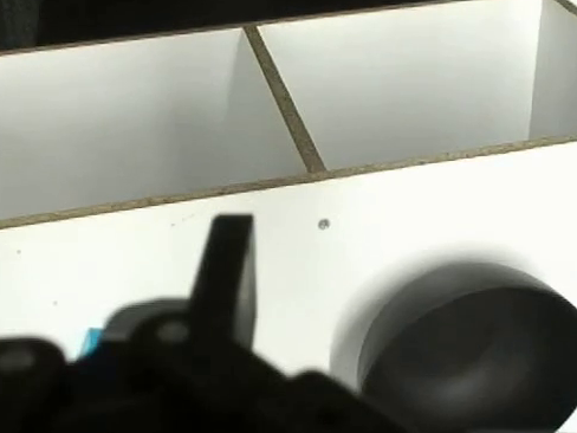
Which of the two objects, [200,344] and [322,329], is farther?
[322,329]

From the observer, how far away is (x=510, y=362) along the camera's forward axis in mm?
636

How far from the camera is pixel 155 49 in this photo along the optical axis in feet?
2.73

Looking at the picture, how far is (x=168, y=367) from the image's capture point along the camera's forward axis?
10.8cm

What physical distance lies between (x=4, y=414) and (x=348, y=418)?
0.127 feet

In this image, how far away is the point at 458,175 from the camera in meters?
0.60

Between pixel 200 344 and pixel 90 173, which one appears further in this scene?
pixel 90 173

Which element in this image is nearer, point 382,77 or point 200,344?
point 200,344

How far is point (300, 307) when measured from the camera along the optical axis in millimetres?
623

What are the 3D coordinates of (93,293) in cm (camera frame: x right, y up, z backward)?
(-12.3, -4.9, -55.9)

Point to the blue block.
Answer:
[91, 342]

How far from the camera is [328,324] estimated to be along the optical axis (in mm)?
636

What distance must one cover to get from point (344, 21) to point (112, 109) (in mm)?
242

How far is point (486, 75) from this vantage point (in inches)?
35.50

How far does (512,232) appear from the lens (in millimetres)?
632

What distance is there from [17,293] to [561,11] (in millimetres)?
591

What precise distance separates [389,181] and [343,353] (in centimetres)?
14.5

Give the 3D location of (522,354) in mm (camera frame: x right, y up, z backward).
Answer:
(171, -101, -630)
